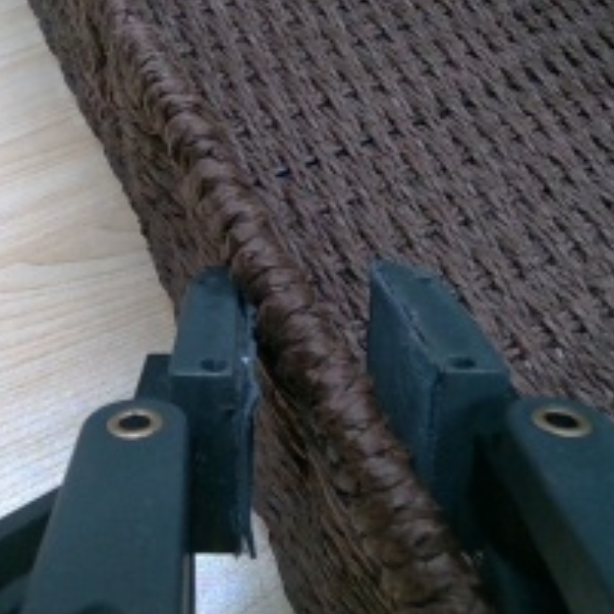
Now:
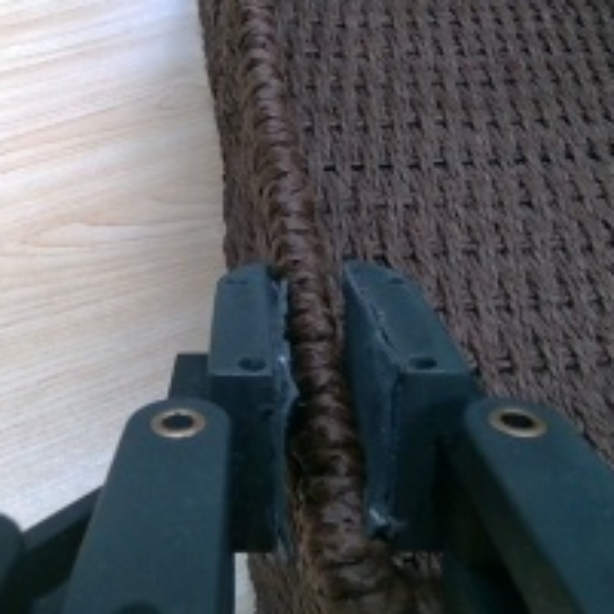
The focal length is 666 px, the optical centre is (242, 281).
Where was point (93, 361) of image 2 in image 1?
[39, 429]
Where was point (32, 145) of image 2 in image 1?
out of view
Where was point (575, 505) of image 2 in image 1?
on the gripper
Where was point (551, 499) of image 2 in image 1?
on the gripper
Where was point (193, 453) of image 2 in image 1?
on the gripper
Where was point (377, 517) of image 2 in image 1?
moved
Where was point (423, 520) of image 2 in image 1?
on the gripper
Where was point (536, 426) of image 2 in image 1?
on the gripper
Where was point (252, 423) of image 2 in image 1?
on the gripper
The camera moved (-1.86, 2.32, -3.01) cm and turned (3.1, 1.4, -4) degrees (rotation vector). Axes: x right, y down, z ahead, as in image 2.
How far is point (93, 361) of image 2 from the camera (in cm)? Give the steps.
Match in image 1: (39, 429)
Lens distortion: small
Corrected for the turn = (39, 429) rotated by (-3.1, -1.4, 4) degrees = (7, 453)
Parallax in y = 453 − 361 = 92 px
Pixels from centre = 453 − 281 = 172 px
Depth = (focal length × move down − pixels from centre × move ahead) / parallax = (666 × 2.32 − 172 × (-3.01)) / 92 = (1545.12 − (-517.72)) / 92 = 2062.84 / 92 = 22.4 cm
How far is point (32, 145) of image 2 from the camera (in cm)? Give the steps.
Match in image 1: out of view, so can't triangulate
Depth by eye ≈ 28.1 cm
